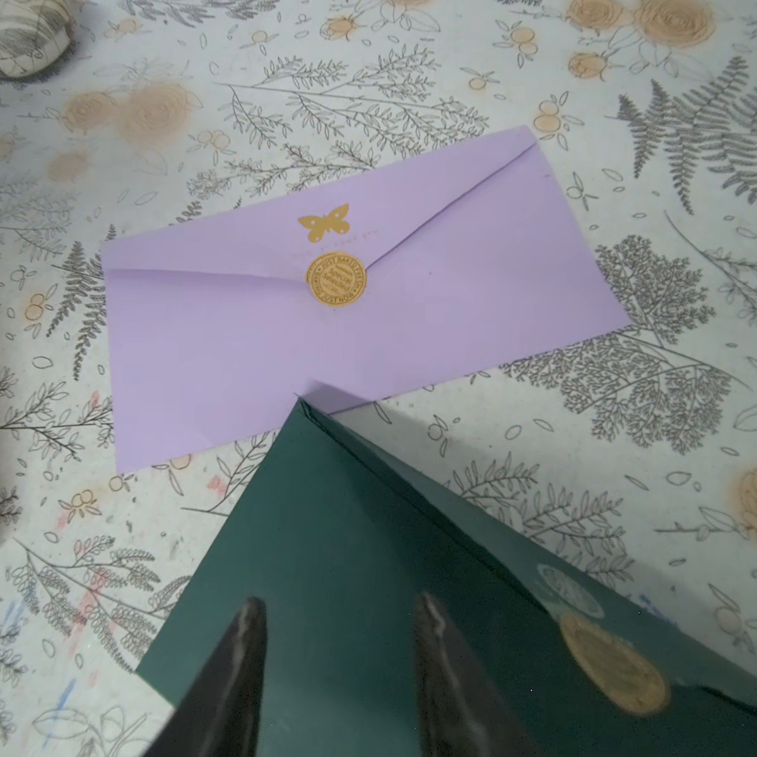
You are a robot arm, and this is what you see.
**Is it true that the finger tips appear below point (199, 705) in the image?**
No.

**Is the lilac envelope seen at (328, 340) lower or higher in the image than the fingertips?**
The lilac envelope seen at (328, 340) is higher in the image.

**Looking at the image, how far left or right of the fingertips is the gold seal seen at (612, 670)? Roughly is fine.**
Just about 6 centimetres to the right.

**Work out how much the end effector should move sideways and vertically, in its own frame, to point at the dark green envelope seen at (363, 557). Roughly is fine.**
It's 1 centimetre to the right and 4 centimetres down.

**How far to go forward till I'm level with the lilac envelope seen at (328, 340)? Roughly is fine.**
11 centimetres forward.

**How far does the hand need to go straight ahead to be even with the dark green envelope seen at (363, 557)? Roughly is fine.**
Approx. 5 centimetres.

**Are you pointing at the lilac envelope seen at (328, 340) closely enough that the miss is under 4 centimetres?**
Yes.

